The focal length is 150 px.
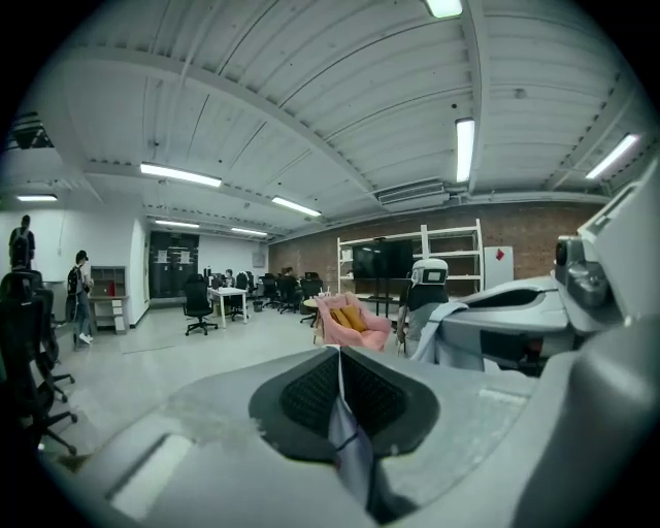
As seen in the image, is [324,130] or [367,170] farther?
[367,170]

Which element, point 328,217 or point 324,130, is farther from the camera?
point 328,217

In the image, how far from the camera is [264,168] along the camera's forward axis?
2138mm

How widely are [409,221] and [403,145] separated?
72.02 inches

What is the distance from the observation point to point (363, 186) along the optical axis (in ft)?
8.262

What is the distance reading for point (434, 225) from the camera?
9.589ft

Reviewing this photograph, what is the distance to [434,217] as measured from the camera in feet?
9.556

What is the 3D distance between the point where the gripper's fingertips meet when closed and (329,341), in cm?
158.8

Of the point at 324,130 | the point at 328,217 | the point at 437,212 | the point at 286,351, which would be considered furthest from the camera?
the point at 328,217

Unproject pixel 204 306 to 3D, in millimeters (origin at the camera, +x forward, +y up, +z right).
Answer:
(2505, -782, -2558)

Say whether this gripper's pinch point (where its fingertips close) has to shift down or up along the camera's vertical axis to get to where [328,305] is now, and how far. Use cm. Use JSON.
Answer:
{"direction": "down", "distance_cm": 37.3}

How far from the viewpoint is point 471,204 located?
232.7 cm

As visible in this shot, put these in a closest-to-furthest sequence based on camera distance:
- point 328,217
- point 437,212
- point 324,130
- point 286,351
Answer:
point 324,130 → point 286,351 → point 437,212 → point 328,217

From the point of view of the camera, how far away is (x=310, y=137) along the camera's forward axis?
151.1 cm

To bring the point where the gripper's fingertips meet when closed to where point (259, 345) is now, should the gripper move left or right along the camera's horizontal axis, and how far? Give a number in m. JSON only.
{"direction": "left", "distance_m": 1.201}

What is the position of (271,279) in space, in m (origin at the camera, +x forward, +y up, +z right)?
(4.913, -0.420, -2.058)

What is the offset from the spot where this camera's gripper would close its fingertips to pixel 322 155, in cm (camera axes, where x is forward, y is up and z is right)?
(164.3, 150.8, -16.1)

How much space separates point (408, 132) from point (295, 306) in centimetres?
449.6

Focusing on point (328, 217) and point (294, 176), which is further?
point (328, 217)

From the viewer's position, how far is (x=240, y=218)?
4014 millimetres

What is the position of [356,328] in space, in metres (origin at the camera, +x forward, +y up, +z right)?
(1.628, -0.671, 0.243)

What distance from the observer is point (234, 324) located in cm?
296.5

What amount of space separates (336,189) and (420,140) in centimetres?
174.8

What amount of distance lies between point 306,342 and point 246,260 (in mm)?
4022

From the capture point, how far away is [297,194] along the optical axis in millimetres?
3065

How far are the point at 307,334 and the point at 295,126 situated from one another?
10.317 ft

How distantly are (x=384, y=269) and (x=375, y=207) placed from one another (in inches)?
66.70
